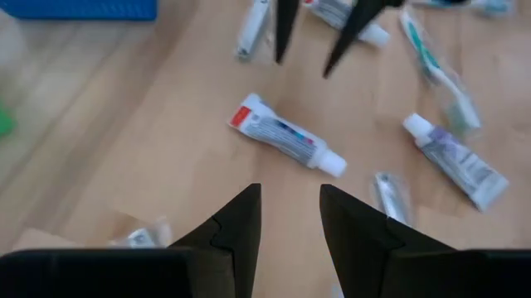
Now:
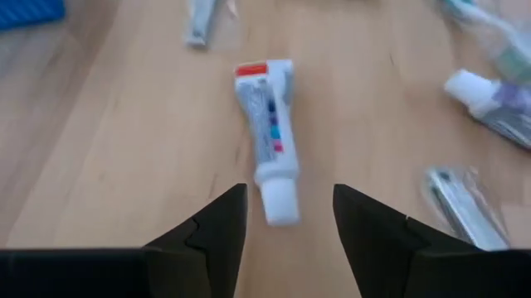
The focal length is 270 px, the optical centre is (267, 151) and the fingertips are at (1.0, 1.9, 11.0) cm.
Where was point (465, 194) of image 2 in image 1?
[395, 191]
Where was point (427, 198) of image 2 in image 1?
[371, 190]
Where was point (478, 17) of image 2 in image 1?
[440, 79]
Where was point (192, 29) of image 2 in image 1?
[239, 46]
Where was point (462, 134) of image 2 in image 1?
[406, 157]
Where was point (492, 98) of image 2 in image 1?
[427, 135]
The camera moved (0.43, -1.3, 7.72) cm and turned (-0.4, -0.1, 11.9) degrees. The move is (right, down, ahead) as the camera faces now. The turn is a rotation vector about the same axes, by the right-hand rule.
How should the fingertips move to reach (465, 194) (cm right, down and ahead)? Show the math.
Match in image 1: (395, 191)
Lens distortion: small
Without the rotation = (395, 191) rotated by (0.4, 0.1, -11.9) degrees = (401, 162)
Parallax in x = 401 - 465 = -64 px
Pixels from centre = 401 - 267 = 134 px
Depth = (focal length * move right - pixels from centre * move ahead) / parallax = (270 * 0.43 - 134 * 7.72) / (-64) = (116.1 - 1034.48) / (-64) = -918.38 / (-64) = 14.3 cm
Right of the camera = (x - centre x) * depth / focal length = (465 - 267) * 14.3 / 270 = 10.5 cm
Down from the camera = (y - centre y) * depth / focal length = (194 - 151) * 14.3 / 270 = 2.3 cm
Offset = (right, down, depth) - fingertips = (10.5, 2.3, 14.3) - (1.0, 1.9, 11.0) = (9.5, 0.4, 3.3) cm
If I closed now, would that point be between the fingertips? no
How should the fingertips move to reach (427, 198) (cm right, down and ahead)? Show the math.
Match in image 1: (371, 190)
Lens distortion: small
Without the rotation = (371, 190) rotated by (0.4, 0.1, -11.9) degrees = (377, 166)
Parallax in x = 377 - 427 = -50 px
Pixels from centre = 377 - 267 = 110 px
Depth = (focal length * move right - pixels from centre * move ahead) / parallax = (270 * 0.43 - 110 * 7.72) / (-50) = (116.1 - 849.2) / (-50) = -733.1 / (-50) = 14.7 cm
Right of the camera = (x - centre x) * depth / focal length = (427 - 267) * 14.7 / 270 = 8.7 cm
Down from the camera = (y - centre y) * depth / focal length = (198 - 151) * 14.7 / 270 = 2.6 cm
Offset = (right, down, depth) - fingertips = (8.7, 2.6, 14.7) - (1.0, 1.9, 11.0) = (7.7, 0.7, 3.7) cm
If I closed now, would that point be between the fingertips? no
